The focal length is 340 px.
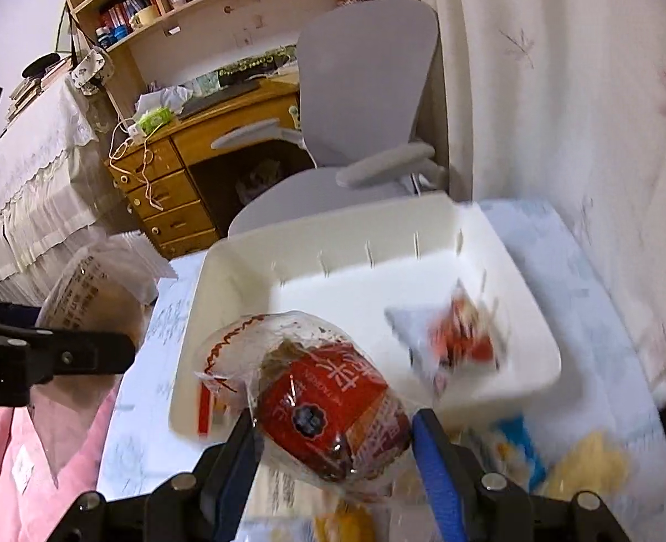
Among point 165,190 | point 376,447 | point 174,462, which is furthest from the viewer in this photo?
point 165,190

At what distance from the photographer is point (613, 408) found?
229 millimetres

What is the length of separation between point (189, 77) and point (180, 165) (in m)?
0.603

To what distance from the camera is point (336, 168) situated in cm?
103.1

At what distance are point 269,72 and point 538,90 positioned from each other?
122.4 cm

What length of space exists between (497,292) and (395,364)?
0.419 feet

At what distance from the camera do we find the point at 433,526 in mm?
172

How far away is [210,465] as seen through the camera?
74 mm

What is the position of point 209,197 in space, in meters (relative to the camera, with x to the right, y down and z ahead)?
(-0.520, -0.326, 1.358)

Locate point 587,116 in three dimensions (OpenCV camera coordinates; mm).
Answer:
(316, -215, 310)

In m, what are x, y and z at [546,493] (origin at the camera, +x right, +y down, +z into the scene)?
(0.171, 0.167, 0.185)

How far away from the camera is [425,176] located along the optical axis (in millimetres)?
728

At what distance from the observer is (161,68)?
51.75 inches

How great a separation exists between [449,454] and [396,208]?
0.327m

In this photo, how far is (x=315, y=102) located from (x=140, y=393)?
858mm

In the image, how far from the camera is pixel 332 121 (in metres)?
0.880

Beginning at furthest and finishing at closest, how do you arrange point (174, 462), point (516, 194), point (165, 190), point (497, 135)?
1. point (165, 190)
2. point (516, 194)
3. point (497, 135)
4. point (174, 462)

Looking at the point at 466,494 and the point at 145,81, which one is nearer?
the point at 466,494

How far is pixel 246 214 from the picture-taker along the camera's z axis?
97.6 centimetres

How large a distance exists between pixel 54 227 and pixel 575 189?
1.818 meters

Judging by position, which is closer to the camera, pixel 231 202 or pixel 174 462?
pixel 174 462

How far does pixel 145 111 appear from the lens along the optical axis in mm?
1160

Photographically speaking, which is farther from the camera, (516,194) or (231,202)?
(231,202)
